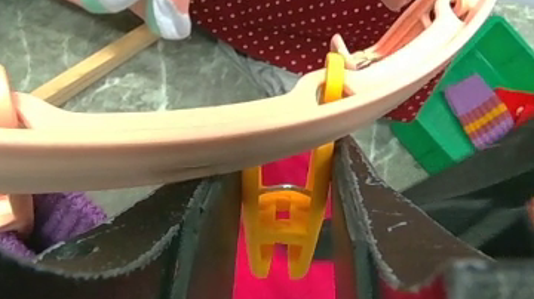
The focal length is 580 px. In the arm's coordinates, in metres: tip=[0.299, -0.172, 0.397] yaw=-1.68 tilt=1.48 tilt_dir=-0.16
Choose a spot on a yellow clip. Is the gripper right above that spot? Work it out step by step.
Yellow clip: at (284, 236)
Going straight down, the gripper lands at: (289, 145)
Gap right in the image ~ 0.003 m
Gap up in the image ~ -0.022 m
Image right, in the arm's axes = (cos(yaw), sin(yaw)) = (cos(-1.68), sin(-1.68)) = (-0.109, -0.994)
Image up, in the arm's axes = (-sin(yaw), cos(yaw)) = (0.994, -0.109)
Move = gap right * image right + gap up * image up = 0.003 * (-0.109, -0.994) + (-0.022) * (0.994, -0.109) = (-0.022, -0.001) m
New position = tip + move = (0.299, -0.172) + (-0.022, -0.001) = (0.277, -0.173) m
Length of the move = sqrt((-0.022)**2 + (-0.001)**2) = 0.022 m
Lined up (within 0.02 m)? 0.022 >= 0.02, so no
